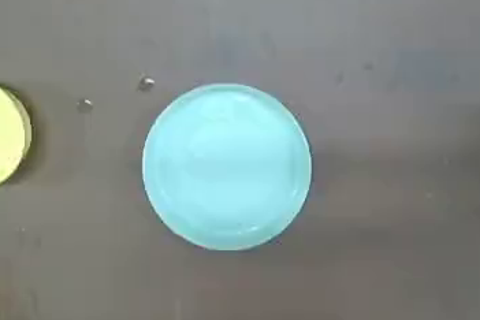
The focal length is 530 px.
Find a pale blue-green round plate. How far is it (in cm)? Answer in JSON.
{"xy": [227, 155], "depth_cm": 59.0}
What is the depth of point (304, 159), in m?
0.57
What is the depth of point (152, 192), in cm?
58.2
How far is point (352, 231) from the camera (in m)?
0.61
